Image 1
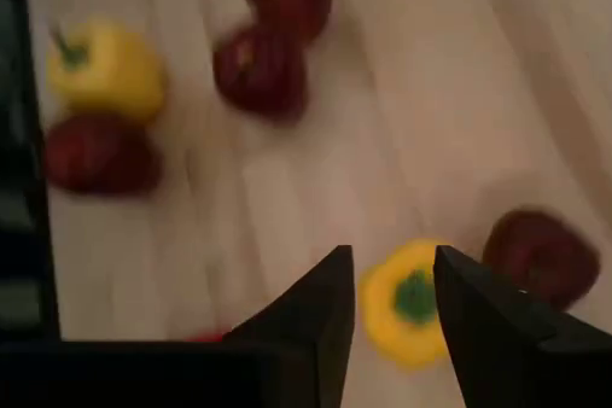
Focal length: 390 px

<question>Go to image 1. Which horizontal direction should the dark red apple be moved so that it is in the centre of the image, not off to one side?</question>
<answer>right</answer>
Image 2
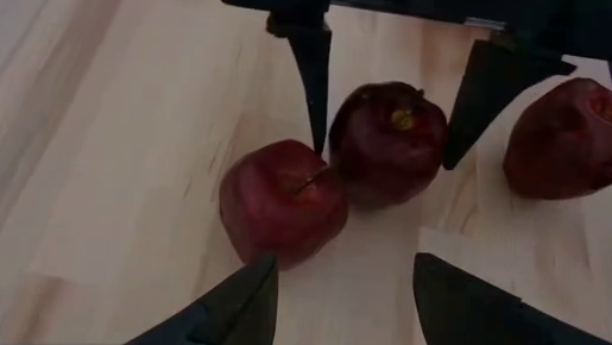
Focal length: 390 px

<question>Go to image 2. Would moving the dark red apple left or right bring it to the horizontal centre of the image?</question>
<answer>left</answer>
